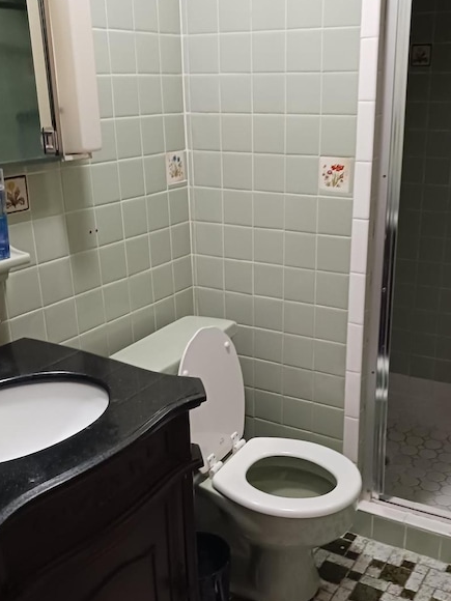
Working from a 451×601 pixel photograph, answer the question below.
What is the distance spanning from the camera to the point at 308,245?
204 cm

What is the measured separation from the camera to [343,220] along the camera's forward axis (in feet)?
6.44

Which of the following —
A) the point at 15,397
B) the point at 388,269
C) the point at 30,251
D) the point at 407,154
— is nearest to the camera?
the point at 15,397

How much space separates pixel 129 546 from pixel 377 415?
1150mm

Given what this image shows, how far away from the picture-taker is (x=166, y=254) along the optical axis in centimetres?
215

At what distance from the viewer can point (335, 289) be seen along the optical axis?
2.03 metres

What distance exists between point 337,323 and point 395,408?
3.87ft

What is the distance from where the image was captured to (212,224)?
7.23ft

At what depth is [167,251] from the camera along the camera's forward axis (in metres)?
2.15

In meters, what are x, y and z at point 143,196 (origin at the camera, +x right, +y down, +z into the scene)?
(-0.24, -0.31, 2.01)

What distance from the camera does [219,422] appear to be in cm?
196

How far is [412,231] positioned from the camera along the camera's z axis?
3035 mm

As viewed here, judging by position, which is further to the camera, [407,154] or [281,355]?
[407,154]

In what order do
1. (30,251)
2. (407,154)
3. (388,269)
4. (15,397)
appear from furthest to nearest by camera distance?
(407,154), (388,269), (30,251), (15,397)

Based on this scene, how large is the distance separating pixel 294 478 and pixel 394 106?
1.14 meters

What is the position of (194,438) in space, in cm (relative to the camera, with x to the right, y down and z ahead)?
(-9, 39, 183)

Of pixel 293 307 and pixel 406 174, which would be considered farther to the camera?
pixel 406 174

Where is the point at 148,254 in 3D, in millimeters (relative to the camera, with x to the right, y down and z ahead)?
(-236, -141, 2065)

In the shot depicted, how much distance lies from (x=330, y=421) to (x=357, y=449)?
12cm

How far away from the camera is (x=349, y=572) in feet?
6.63

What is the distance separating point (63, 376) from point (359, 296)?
0.95 meters

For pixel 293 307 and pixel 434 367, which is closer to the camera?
pixel 293 307

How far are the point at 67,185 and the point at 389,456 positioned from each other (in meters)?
1.66
